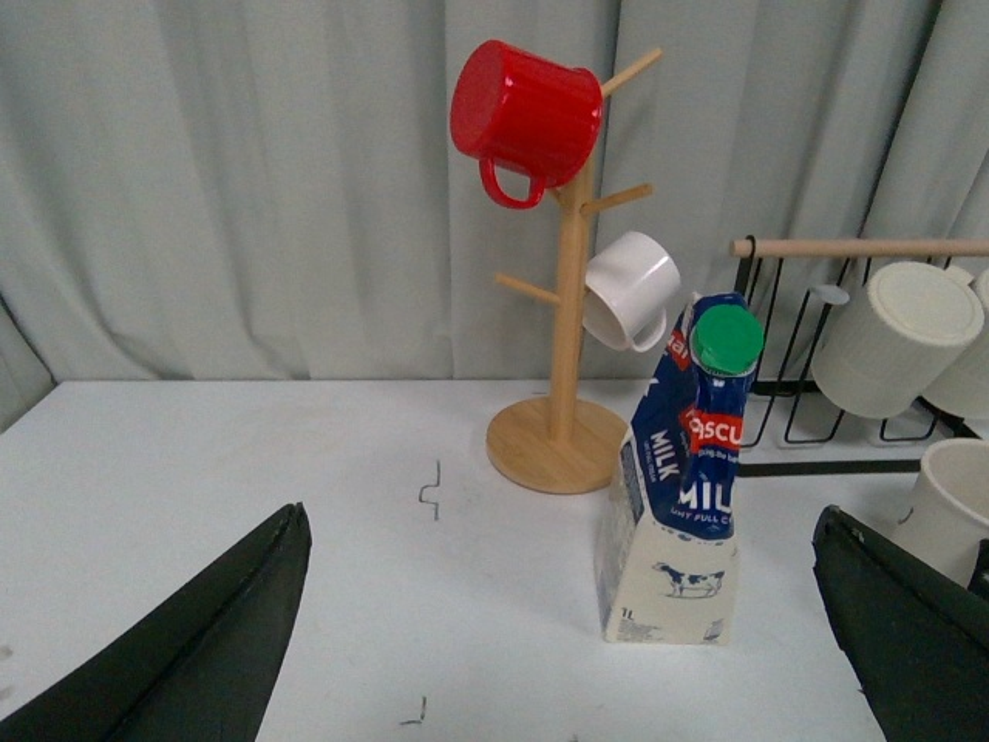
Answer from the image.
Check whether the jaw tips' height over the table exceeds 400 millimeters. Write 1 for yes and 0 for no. 0.
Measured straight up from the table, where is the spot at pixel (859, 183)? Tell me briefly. It's 199 millimeters up.
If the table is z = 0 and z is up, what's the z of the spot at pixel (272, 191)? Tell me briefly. Its height is 199 millimeters.
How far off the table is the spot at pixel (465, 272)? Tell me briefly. It's 127 millimeters up.
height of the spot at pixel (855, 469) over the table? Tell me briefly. Its height is 0 millimeters.
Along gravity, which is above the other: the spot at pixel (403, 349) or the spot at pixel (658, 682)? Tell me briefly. It's the spot at pixel (403, 349).
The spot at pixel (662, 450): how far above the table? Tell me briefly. Its height is 121 millimeters.
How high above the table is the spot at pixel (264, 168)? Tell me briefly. Its height is 216 millimeters.
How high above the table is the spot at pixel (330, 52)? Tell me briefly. It's 297 millimeters up.
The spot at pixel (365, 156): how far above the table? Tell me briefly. It's 224 millimeters up.
